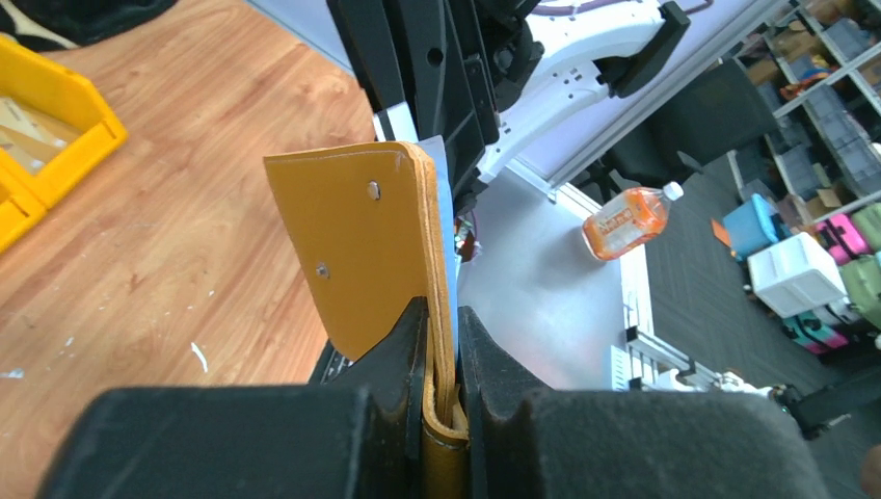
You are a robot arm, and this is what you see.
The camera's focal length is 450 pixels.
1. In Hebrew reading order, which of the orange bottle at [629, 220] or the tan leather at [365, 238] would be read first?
the orange bottle
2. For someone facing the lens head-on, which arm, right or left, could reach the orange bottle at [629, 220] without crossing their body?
left
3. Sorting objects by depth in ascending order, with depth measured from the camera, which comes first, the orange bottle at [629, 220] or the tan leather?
the tan leather
